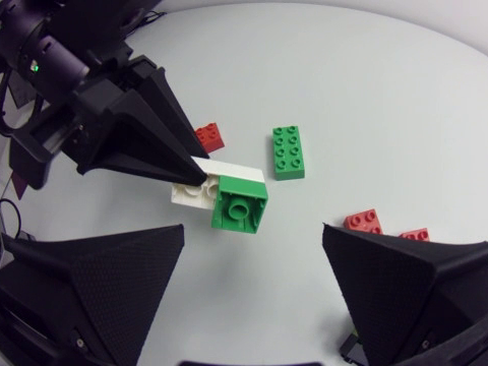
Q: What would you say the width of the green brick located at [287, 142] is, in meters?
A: I'd say 0.030 m.
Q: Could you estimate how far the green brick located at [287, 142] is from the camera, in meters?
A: 0.265 m from the camera.
